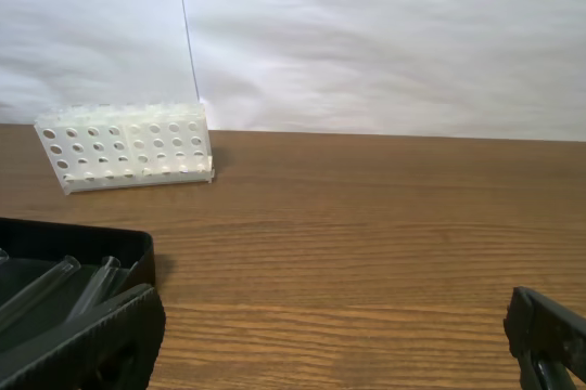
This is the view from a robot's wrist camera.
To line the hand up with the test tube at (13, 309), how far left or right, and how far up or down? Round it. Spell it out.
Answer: left by twenty-seven centimetres and down by fourteen centimetres
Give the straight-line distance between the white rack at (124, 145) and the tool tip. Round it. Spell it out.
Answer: forty-three centimetres
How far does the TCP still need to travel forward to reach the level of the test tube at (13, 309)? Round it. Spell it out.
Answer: thirteen centimetres
